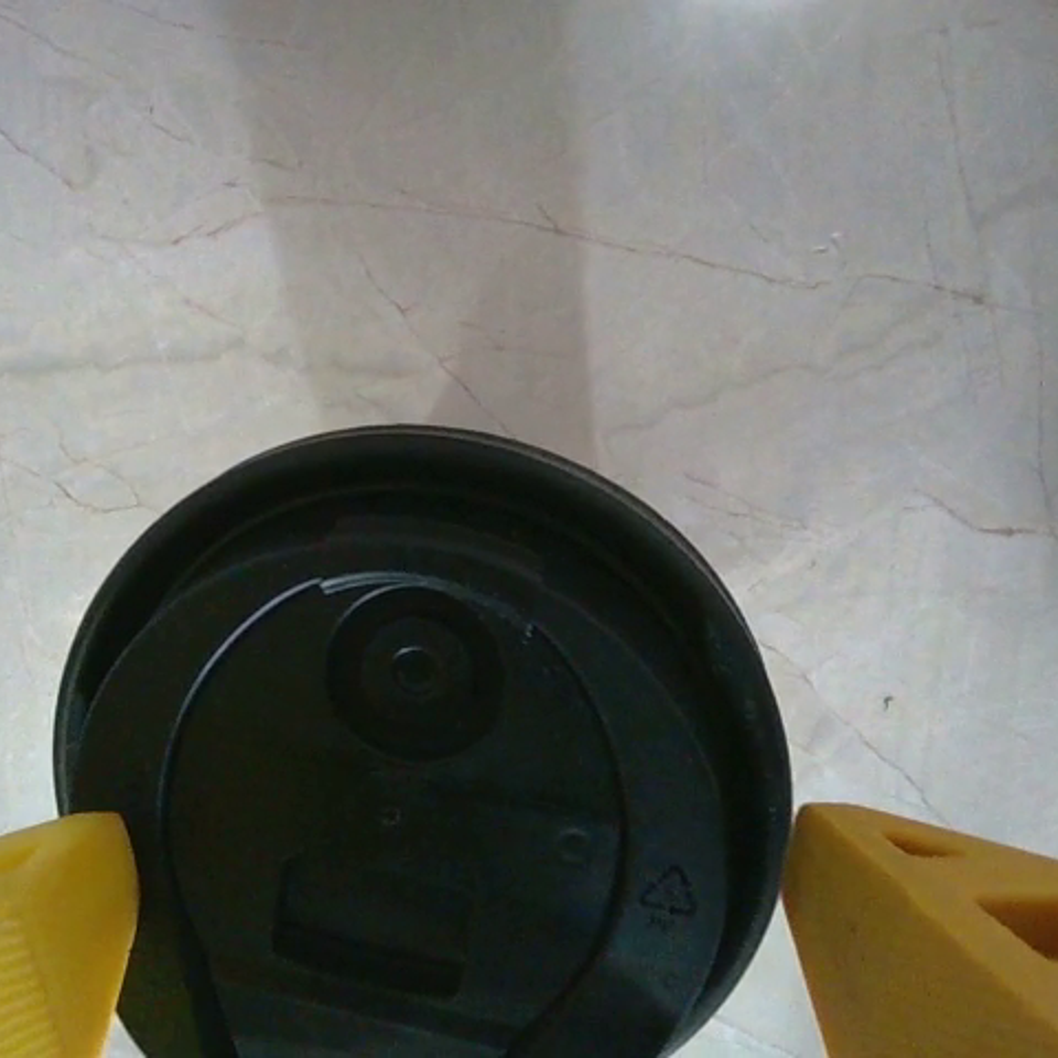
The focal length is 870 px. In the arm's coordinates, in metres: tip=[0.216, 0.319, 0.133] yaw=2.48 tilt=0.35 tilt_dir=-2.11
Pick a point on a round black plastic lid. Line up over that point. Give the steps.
Round black plastic lid: pixel (422, 750)
Spot straight below the gripper: (457, 858)
Error right in the image ≈ -0.003 m
Error up in the image ≈ 0.013 m
Image right, in the arm's axes = (cos(yaw), sin(yaw)) = (cos(2.48), sin(2.48)) = (-0.789, 0.614)
Image up, in the arm's axes = (-sin(yaw), cos(yaw)) = (-0.614, -0.789)
Move = error right × image right + error up × image up = -0.003 × (-0.789, 0.614) + 0.013 × (-0.614, -0.789) = (-0.006, -0.012) m
New position = tip + move = (0.216, 0.319) + (-0.006, -0.012) = (0.210, 0.307) m
Length of the move = √((-0.006)² + (-0.012)²) = 0.013 m
Lined up already (within 0.02 m)? 0.013 < 0.02, so yes
